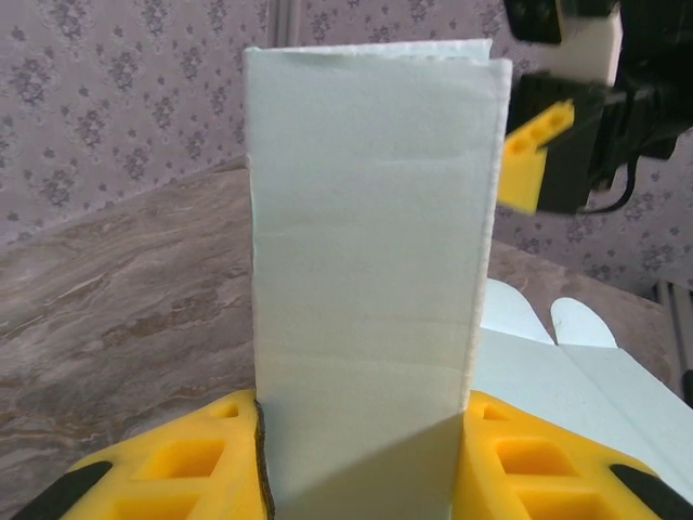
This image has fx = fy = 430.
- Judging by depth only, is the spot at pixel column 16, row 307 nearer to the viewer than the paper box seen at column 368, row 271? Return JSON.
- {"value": false}
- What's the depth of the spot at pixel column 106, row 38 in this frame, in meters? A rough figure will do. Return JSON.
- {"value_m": 0.52}
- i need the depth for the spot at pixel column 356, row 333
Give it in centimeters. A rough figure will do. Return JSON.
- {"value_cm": 7}
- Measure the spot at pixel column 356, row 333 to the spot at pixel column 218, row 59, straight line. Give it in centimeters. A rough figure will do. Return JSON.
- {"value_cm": 74}
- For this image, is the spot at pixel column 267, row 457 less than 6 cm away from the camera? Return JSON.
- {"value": false}
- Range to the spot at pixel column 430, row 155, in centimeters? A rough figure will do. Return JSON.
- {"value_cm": 6}
